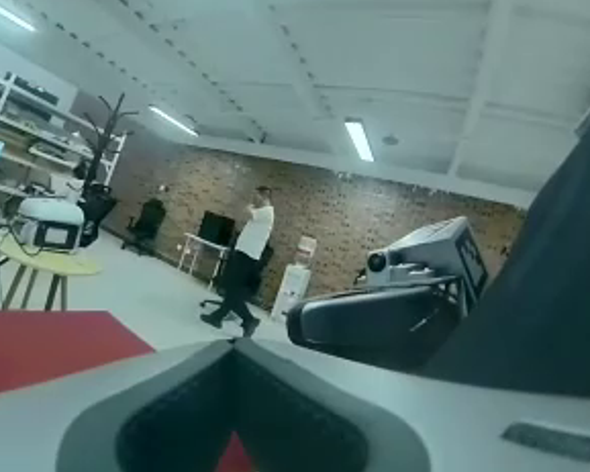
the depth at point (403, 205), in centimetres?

About 459.5 cm from the camera.

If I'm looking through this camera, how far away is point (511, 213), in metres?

It's 4.211 m away.

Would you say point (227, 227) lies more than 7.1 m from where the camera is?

no

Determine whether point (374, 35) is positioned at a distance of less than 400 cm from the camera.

yes

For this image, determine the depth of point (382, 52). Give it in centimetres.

The depth is 242.8 cm.

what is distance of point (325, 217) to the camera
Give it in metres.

The depth is 4.827 m.

